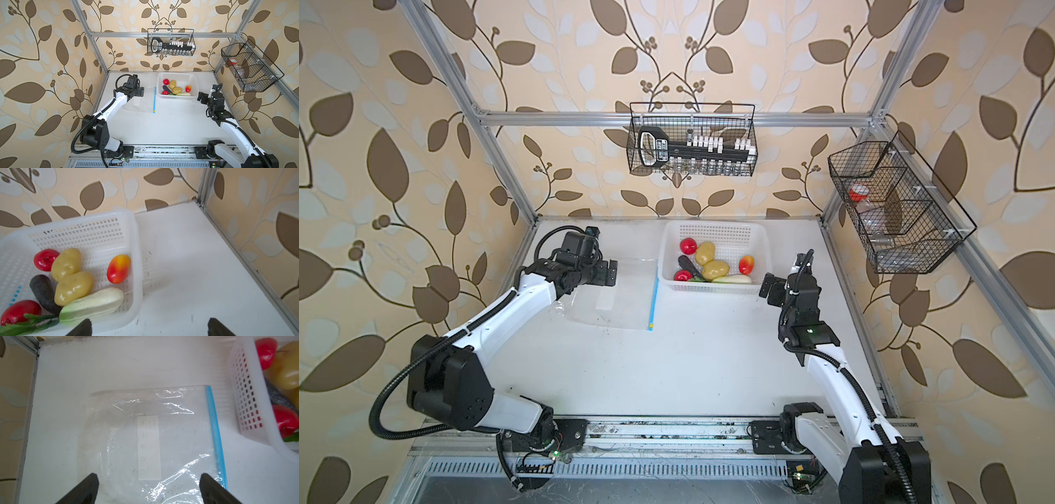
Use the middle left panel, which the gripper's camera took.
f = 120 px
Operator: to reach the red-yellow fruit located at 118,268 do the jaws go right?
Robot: no
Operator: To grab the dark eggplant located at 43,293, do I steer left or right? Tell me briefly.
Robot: Left, no doubt.
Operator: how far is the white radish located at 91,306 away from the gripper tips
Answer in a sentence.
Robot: I'd put it at 18.7 centimetres.
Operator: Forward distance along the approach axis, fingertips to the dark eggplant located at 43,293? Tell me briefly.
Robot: About 15.0 centimetres.
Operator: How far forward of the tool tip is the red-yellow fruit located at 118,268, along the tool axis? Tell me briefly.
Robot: About 17.7 centimetres.
